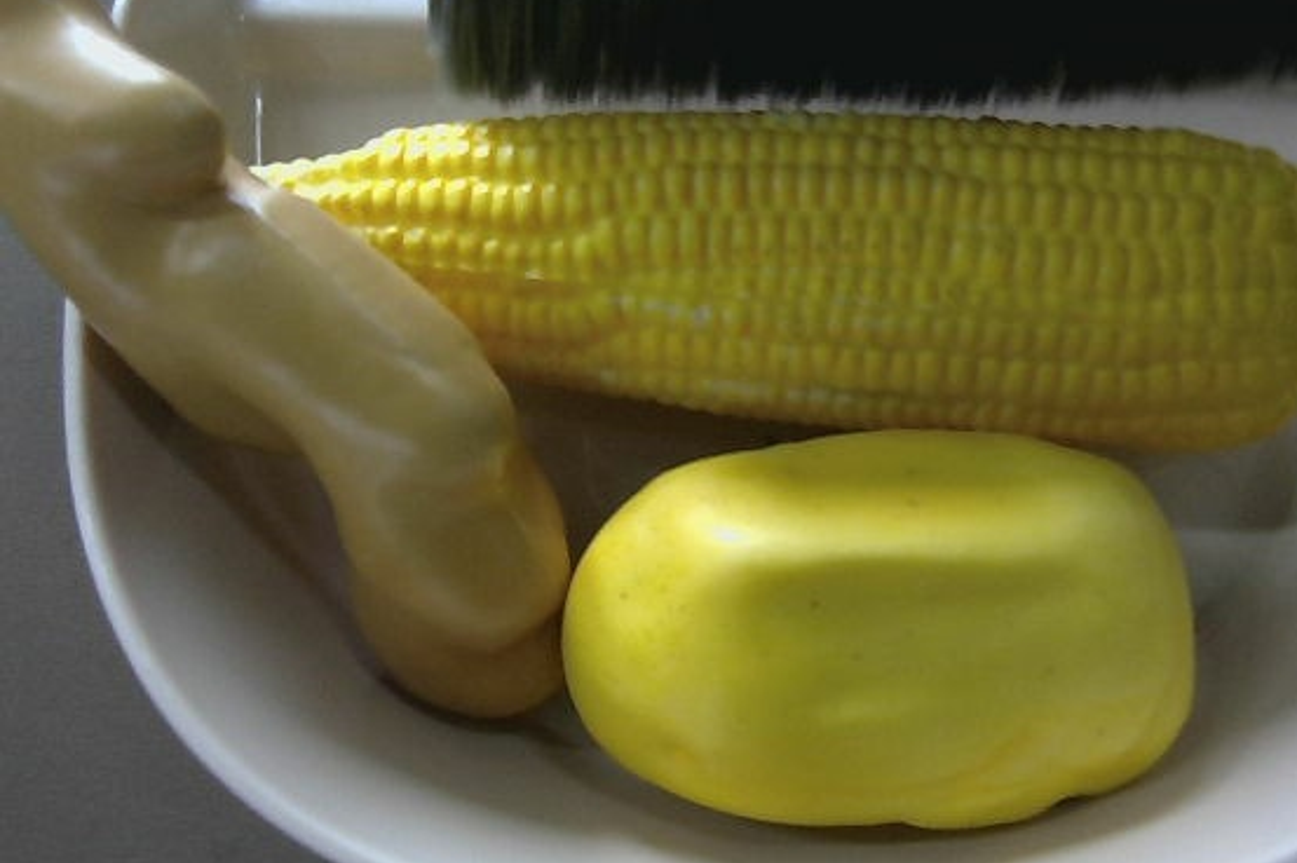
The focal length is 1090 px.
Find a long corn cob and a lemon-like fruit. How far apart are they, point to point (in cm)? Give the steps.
Long corn cob: pixel (1091, 287), depth ~ 15.3 cm
Lemon-like fruit: pixel (929, 629), depth ~ 14.0 cm
Offset in the image plane ~ 5.2 cm
Depth offset = 15.3 - 14.0 = 1.3 cm
Straight-line distance = sqrt(offset in the image plane**2 + depth offset**2) = sqrt(5.2**2 + 1.3**2) = 5.4 cm
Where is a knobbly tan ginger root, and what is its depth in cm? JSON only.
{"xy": [277, 334], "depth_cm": 13.8}
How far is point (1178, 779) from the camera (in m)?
0.154
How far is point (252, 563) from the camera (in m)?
0.169
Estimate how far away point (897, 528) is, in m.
0.143
